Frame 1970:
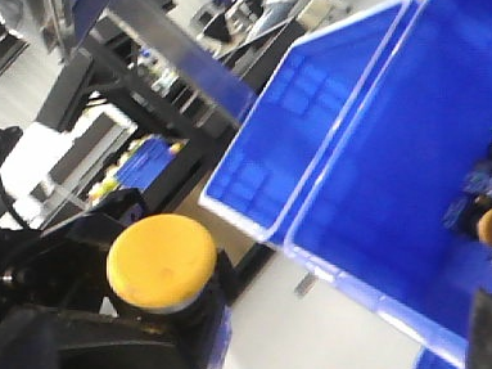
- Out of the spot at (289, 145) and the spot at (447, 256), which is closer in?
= spot at (447, 256)
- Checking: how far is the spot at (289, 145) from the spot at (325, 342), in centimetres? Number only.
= 128.3
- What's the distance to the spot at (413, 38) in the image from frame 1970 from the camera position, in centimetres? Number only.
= 62.9
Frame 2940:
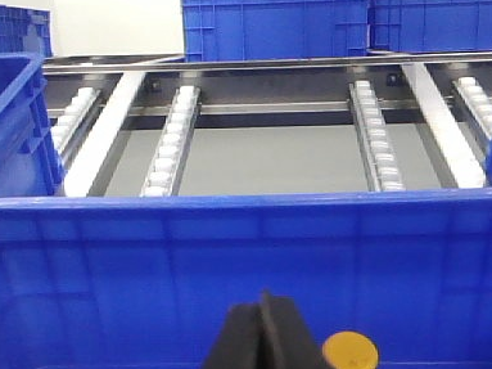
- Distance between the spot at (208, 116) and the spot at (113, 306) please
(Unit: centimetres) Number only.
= 64.6
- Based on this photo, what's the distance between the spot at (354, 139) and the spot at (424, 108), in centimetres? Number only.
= 13.0
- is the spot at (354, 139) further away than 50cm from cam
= Yes.
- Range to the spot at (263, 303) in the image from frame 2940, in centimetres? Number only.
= 10.9
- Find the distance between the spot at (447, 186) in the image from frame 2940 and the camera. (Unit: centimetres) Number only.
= 78.6
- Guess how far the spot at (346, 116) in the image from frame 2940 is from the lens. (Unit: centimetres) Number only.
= 109.6
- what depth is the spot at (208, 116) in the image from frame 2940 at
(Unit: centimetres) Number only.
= 111.1
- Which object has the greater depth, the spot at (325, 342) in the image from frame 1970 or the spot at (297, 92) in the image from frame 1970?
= spot at (325, 342) in the image from frame 1970
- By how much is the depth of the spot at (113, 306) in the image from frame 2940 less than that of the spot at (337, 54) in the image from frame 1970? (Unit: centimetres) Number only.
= 45.9
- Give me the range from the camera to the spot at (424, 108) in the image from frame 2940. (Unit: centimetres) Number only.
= 93.3
